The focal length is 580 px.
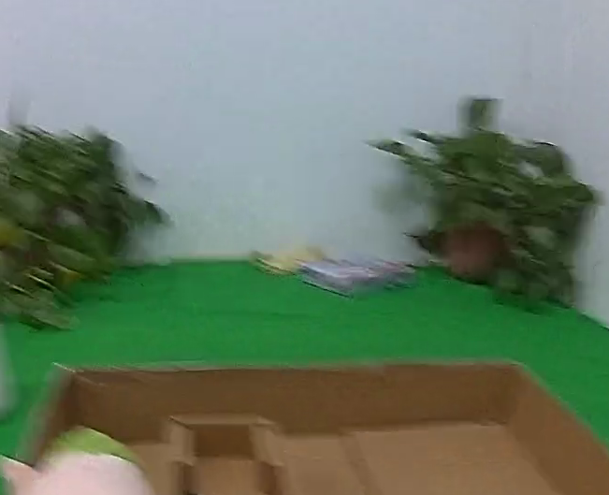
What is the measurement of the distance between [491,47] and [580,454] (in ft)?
3.933

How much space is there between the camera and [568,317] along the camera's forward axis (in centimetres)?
106.2

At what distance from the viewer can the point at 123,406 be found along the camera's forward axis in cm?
51.0

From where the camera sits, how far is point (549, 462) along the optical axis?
476mm

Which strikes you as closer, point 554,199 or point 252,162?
point 554,199

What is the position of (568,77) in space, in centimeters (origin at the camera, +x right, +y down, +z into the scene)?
(60.2, -42.7, 121.0)

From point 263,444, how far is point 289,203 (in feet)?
3.264

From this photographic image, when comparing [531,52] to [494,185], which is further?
[531,52]

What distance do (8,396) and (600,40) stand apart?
1.258m

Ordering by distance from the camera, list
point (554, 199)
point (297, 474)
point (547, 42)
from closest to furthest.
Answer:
point (297, 474)
point (554, 199)
point (547, 42)

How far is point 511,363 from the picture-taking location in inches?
22.56

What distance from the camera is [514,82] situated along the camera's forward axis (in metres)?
1.399

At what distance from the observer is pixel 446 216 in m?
1.232

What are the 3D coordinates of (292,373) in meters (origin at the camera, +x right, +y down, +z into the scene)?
(-0.012, 0.120, 0.539)

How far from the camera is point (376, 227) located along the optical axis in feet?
4.662

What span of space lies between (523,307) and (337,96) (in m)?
0.650

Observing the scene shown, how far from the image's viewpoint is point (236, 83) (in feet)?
4.309

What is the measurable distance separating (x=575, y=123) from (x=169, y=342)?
98.8 centimetres

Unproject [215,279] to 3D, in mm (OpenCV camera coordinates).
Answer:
(-180, 62, 1161)

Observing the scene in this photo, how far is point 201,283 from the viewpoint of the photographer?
3.734 ft

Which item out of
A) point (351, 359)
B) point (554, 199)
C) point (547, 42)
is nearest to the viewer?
point (351, 359)

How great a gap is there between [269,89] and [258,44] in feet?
0.376
